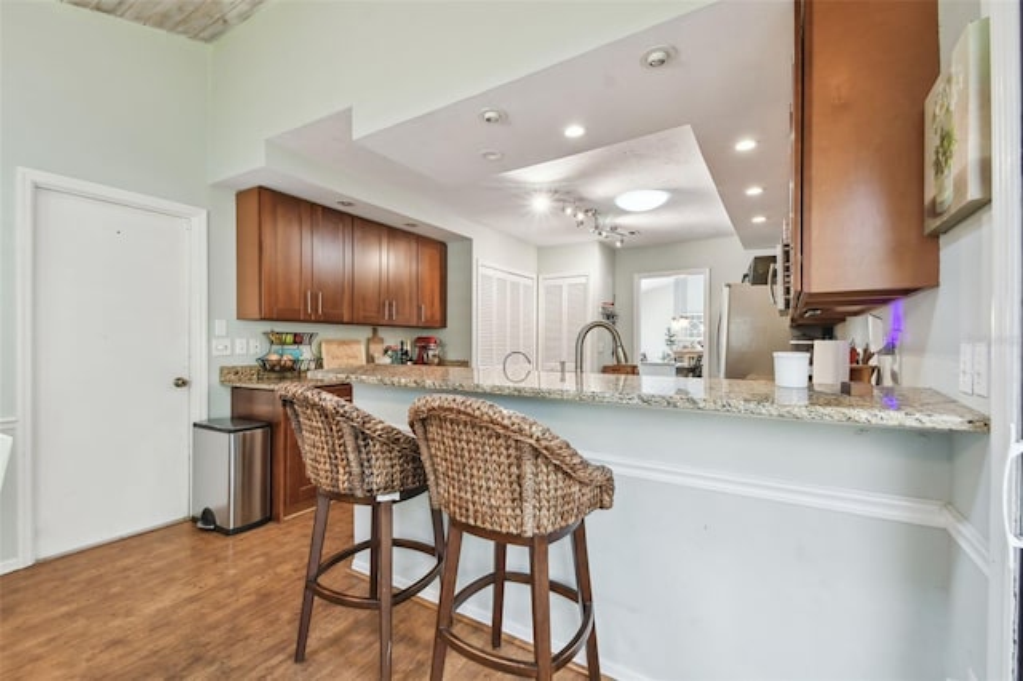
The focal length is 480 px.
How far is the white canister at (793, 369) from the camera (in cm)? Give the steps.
Edge pixels: (773, 369), (810, 369)
Real span ≈ 10.8 cm
Span in the image = 810 - 773 = 37 px
Distance from the camera = focal length × real span / span in the image = 480 × 10.8 / 37 = 140.1 cm
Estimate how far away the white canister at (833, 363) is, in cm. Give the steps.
Edge pixels: (831, 339), (831, 386)
Real span ≈ 15.4 cm
Span in the image = 386 - 339 = 47 px
Distance from the camera = focal length × real span / span in the image = 480 × 15.4 / 47 = 157.3 cm
